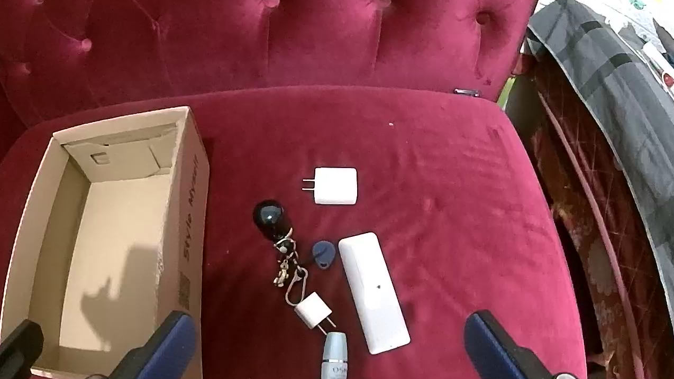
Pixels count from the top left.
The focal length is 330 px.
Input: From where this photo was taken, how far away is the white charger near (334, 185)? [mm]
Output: 387 mm
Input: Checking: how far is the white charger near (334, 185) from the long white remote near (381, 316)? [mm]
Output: 161 mm
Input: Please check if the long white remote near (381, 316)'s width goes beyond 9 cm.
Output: no
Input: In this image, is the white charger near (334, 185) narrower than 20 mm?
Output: no
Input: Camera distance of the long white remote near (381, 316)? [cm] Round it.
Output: 34 cm
